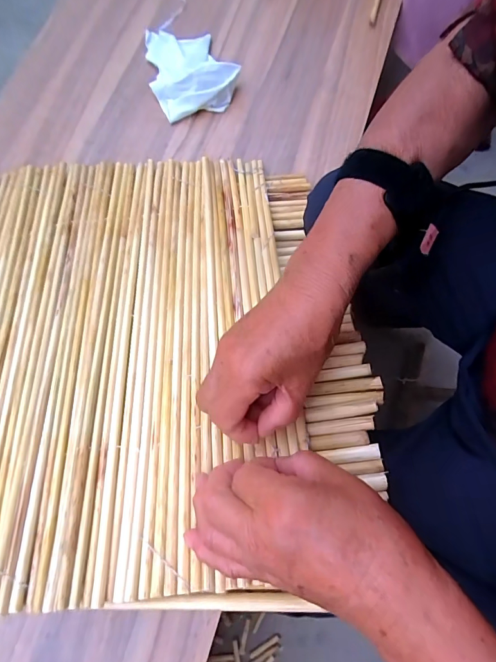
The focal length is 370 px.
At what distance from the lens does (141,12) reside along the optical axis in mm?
526

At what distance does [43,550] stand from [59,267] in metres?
0.262

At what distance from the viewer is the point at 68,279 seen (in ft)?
1.259

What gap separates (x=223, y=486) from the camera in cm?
22.4

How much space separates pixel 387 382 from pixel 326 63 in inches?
19.69

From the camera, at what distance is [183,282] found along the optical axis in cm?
37.0

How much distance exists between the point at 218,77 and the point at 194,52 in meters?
0.078

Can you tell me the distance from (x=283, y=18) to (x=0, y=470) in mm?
646

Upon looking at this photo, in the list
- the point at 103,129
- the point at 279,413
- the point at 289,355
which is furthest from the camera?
the point at 103,129

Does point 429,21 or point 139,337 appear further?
point 429,21

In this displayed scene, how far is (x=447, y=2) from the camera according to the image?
0.514 metres

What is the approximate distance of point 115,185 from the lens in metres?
0.450

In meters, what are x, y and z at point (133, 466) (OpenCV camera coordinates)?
(-0.087, 0.105, 0.283)

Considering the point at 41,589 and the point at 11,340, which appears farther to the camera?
the point at 11,340

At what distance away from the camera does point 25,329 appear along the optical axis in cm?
36.2

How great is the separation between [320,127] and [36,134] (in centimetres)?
37.1

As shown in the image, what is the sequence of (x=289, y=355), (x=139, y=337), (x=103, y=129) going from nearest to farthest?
(x=289, y=355) < (x=139, y=337) < (x=103, y=129)

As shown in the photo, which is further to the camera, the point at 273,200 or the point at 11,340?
the point at 273,200

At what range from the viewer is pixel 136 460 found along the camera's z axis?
285mm

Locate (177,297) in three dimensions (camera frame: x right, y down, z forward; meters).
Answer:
(-0.069, -0.032, 0.362)

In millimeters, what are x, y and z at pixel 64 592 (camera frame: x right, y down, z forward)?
(-117, 168, 237)

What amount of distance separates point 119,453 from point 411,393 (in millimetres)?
521

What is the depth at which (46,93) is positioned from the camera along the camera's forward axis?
20.03 inches
